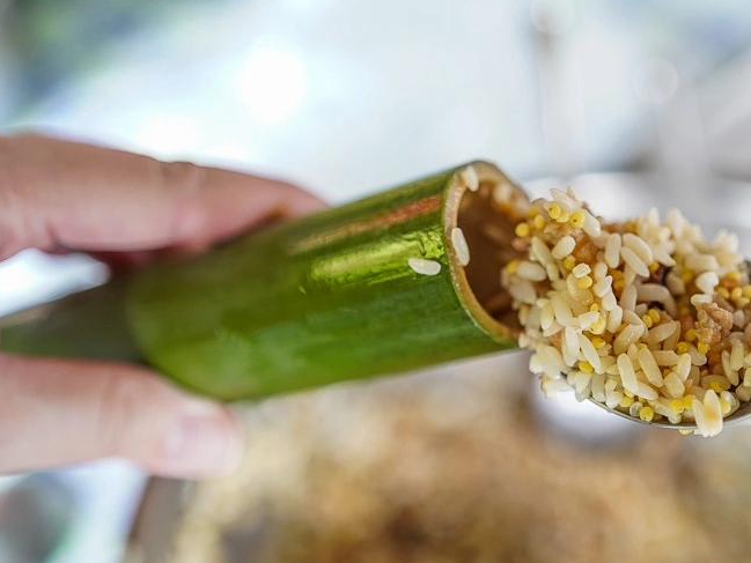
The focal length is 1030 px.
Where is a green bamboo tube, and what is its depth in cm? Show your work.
Location: (306, 296)
Endpoints: (5, 347), (505, 259)
Span in the image = √((505 − 5)² + (347 − 259)²) = 508 px
Actual span ≈ 12.5 cm
Distance = focal length × actual span ÷ span in the image = 1030 × 12.5 ÷ 508 = 25.3 cm
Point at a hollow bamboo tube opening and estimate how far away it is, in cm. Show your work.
Location: (484, 242)
Endpoints: (479, 163), (491, 330)
Span in the image = √((491 − 479)² + (330 − 163)²) = 167 px
Actual span ≈ 4.1 cm
Distance = focal length × actual span ÷ span in the image = 1030 × 4.1 ÷ 167 = 25.3 cm
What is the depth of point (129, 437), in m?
0.281
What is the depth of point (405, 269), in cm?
23.3
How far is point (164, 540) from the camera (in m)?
0.331
